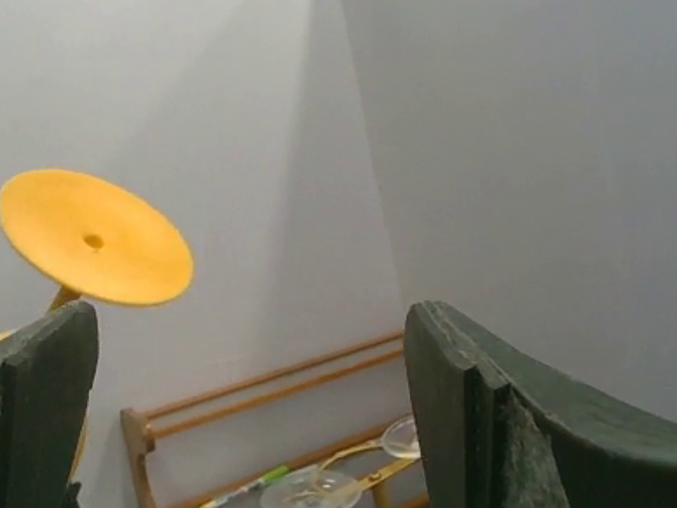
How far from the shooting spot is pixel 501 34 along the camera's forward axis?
87.3 centimetres

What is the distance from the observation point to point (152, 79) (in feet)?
2.937

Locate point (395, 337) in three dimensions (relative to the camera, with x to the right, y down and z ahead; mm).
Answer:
(87, 130, 1088)

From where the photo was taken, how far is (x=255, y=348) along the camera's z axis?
0.977 meters

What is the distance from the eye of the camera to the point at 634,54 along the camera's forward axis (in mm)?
752

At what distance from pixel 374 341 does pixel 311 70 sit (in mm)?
425

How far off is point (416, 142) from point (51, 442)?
94.5 centimetres

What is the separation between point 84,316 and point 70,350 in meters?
0.012

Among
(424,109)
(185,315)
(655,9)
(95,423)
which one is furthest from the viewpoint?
(424,109)

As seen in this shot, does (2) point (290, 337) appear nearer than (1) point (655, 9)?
No

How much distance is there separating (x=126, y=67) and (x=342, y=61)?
1.142 feet

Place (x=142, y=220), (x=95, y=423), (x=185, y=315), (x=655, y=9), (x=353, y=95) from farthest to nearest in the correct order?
(x=353, y=95) > (x=185, y=315) > (x=95, y=423) > (x=655, y=9) > (x=142, y=220)

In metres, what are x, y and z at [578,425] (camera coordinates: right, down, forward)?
(0.027, 0.019, 0.081)

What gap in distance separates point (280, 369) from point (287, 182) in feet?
0.893

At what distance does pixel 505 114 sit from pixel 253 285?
1.349 feet

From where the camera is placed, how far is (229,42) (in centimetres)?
95.9

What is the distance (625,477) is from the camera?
0.063 m

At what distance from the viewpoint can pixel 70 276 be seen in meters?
0.222

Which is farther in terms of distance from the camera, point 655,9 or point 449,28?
point 449,28

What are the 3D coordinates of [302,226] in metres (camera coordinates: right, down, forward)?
(-0.055, -0.042, 1.023)

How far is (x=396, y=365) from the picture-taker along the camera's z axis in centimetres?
110.2

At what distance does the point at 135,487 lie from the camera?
87.6cm
